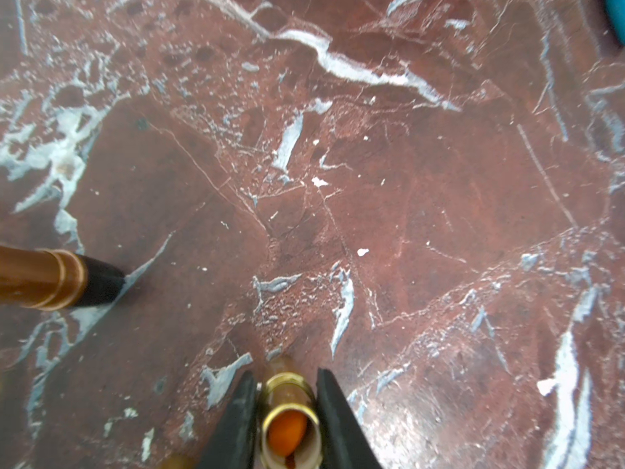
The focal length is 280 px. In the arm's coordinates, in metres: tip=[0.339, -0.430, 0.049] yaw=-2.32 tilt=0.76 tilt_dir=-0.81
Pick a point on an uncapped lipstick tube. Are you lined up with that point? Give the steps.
Uncapped lipstick tube: at (286, 428)
Where the gripper would land, going straight down: (285, 381)
Offset right in the picture ≈ -0.001 m
Offset up in the picture ≈ -0.008 m
Picture right, in the arm's axes = (cos(yaw), sin(yaw)) = (cos(-2.32), sin(-2.32)) = (-0.681, -0.732)
Picture up, in the arm's axes = (-sin(yaw), cos(yaw)) = (0.732, -0.681)
Move = offset right * picture right + offset up * picture up = -0.001 * (-0.681, -0.732) + (-0.008) * (0.732, -0.681) = (-0.005, 0.006) m
Goal = tip + move = (0.339, -0.430) + (-0.005, 0.006) = (0.334, -0.424) m
Length of the move = sqrt((-0.005)^2 + 0.006^2) = 0.008 m
Lined up (within 0.02 m)? 0.008 < 0.02, so yes
